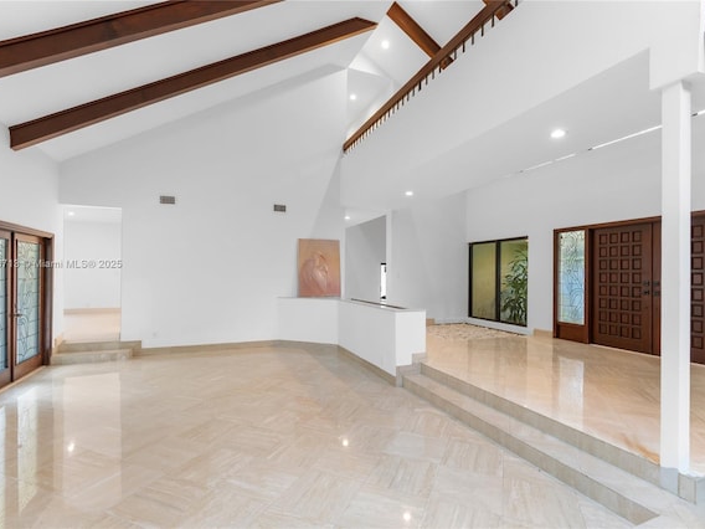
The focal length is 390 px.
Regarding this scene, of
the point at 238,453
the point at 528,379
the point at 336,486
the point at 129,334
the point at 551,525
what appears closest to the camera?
the point at 551,525

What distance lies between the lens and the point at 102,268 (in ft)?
37.5

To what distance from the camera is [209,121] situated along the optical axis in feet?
23.3

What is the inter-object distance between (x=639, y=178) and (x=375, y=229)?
606cm

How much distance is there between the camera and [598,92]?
9.44 feet

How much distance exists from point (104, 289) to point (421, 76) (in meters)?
10.7

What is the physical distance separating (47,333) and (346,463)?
18.6 feet

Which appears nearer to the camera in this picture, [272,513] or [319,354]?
[272,513]

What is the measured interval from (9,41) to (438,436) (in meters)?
5.10

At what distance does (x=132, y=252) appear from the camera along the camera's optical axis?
6.67 metres

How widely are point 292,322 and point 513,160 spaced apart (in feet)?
15.7

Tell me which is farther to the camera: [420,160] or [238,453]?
[420,160]

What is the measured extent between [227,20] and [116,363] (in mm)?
5279

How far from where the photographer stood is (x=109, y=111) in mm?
5042

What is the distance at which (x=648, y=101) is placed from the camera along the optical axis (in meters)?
2.93

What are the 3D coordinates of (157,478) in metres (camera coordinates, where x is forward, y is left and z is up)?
(2.77, 1.38, -1.51)

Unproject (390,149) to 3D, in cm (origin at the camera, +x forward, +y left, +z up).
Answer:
(571, -56, 170)

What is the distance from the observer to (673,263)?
231cm

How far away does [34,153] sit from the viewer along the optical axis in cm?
539

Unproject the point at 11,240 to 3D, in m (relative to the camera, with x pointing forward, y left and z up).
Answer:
(5.03, 4.34, 0.31)

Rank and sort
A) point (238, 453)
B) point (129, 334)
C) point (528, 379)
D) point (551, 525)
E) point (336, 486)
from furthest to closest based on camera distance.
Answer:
point (129, 334) → point (528, 379) → point (238, 453) → point (336, 486) → point (551, 525)

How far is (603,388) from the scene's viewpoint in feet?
13.2

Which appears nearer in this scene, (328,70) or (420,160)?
(420,160)
